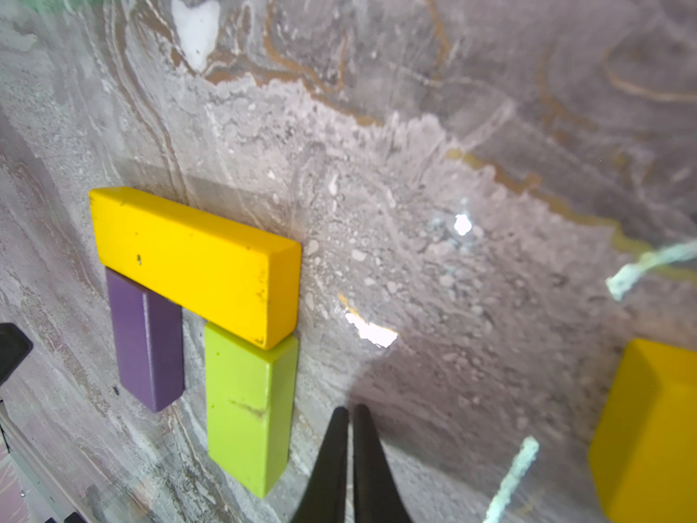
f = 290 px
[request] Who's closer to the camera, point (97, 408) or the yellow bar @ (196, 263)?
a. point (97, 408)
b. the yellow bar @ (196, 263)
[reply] b
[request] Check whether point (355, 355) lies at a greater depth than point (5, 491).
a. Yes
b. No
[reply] b
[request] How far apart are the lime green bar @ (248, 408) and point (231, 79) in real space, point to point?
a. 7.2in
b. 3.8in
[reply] b
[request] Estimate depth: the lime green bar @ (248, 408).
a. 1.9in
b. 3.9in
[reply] b
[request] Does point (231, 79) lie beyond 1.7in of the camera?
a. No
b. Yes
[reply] b
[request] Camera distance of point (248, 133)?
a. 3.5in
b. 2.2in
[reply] a
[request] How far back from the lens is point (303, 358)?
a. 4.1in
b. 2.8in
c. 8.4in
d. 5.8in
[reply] a
